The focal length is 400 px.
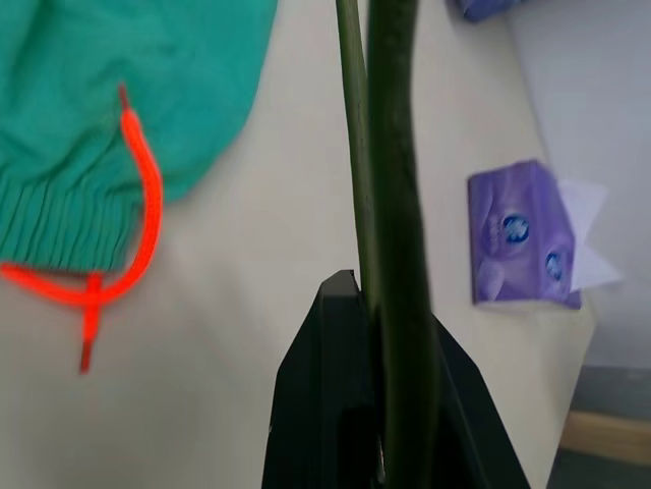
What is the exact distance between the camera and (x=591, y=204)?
0.371 metres

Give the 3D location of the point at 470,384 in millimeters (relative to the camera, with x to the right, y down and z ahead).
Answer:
(24, 23, 67)

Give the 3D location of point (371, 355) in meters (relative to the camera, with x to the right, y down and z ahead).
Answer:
(0.008, 0.019, 0.069)

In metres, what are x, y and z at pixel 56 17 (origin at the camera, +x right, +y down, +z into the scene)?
(-0.084, -0.071, 0.125)

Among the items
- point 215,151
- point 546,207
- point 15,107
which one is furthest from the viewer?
point 546,207

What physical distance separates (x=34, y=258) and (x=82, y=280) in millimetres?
16

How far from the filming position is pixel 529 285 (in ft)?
1.065

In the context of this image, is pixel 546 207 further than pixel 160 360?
Yes

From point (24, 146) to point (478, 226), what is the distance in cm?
33.2

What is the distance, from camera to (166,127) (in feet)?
0.484

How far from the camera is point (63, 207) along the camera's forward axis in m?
0.123

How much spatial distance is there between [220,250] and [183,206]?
0.076ft

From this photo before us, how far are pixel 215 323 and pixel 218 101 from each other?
0.092 metres

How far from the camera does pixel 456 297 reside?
328mm

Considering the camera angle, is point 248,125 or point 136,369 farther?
point 248,125

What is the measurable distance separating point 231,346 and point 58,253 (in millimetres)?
71

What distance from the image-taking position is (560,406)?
1.549ft

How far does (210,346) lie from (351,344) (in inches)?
4.04

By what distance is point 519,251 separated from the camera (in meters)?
0.335

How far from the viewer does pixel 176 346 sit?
145 millimetres

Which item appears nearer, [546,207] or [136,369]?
[136,369]

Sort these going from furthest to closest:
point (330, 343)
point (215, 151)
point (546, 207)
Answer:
point (546, 207)
point (215, 151)
point (330, 343)

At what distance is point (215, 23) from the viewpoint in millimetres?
175
